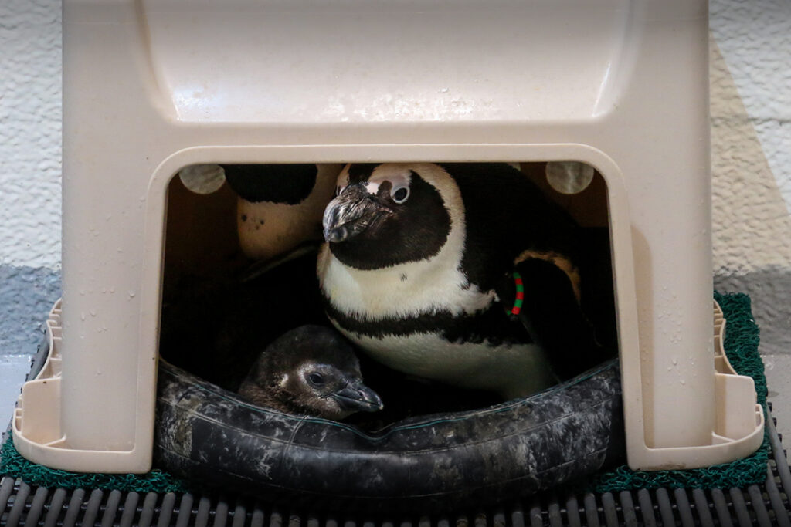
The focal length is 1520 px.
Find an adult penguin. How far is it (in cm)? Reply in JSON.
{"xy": [456, 274], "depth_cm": 131.8}
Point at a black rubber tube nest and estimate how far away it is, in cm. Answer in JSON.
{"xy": [389, 452], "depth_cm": 119.6}
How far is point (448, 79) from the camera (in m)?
1.198
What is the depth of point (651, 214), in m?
1.202
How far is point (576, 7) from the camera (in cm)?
118.9
